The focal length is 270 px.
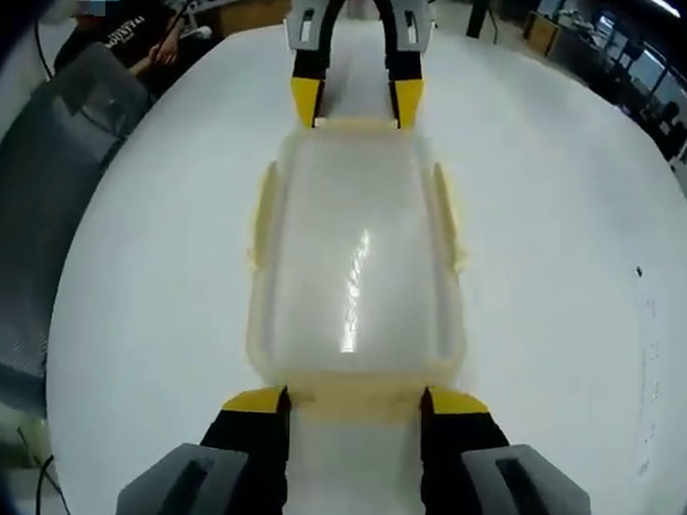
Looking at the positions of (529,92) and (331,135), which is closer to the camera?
(331,135)

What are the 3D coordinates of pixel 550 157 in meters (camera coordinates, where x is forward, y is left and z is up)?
(0.189, -0.203, 0.104)

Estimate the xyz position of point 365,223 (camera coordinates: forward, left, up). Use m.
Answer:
(0.154, -0.013, 0.020)

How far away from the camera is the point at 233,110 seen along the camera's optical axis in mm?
218

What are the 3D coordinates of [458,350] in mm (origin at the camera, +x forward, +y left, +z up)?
(123, -60, -48)

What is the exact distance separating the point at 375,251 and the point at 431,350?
6.1 centimetres

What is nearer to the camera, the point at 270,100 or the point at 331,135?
the point at 331,135

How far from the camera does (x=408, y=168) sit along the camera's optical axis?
0.172 metres

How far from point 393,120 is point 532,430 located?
0.792 ft

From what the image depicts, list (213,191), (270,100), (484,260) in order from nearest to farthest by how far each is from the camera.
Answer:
(484,260), (213,191), (270,100)

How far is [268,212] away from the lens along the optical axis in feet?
0.522

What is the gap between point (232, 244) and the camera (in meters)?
0.153

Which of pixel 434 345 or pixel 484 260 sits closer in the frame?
pixel 434 345

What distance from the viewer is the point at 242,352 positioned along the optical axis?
0.127 m

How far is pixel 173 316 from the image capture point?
0.444ft

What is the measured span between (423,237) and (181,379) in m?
0.163

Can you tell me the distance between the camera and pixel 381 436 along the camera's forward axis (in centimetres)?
10.7

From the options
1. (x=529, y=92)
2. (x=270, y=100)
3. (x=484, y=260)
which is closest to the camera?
(x=484, y=260)

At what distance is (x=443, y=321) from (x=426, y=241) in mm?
47

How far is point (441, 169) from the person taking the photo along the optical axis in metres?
0.171

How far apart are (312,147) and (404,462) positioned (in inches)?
8.21

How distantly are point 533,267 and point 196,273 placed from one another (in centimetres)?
21.6

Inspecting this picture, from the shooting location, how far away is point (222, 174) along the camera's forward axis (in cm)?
17.9
